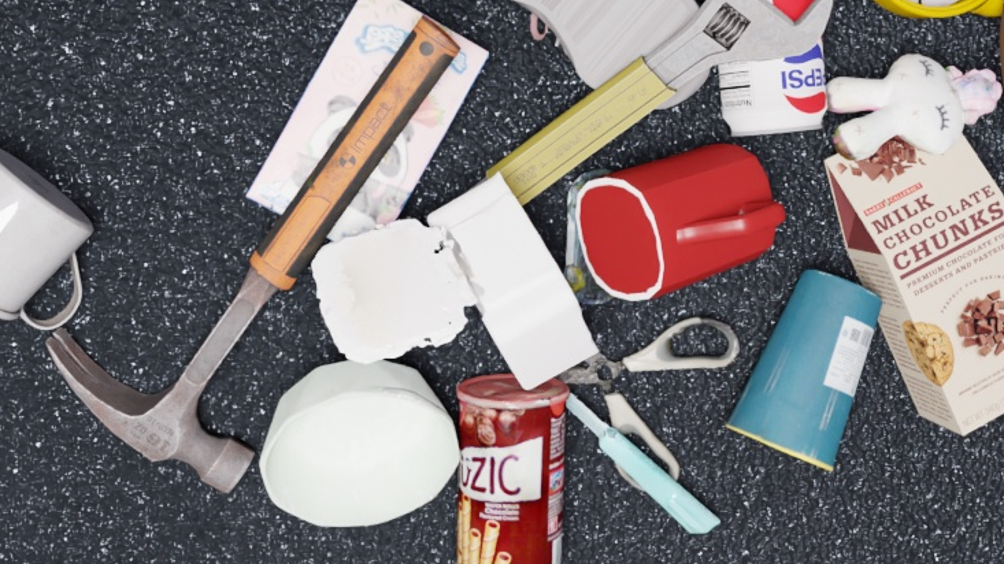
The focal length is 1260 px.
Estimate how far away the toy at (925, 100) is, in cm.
84.5
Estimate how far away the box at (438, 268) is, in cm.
74.2
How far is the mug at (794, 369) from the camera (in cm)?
85.7
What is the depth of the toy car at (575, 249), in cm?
83.1
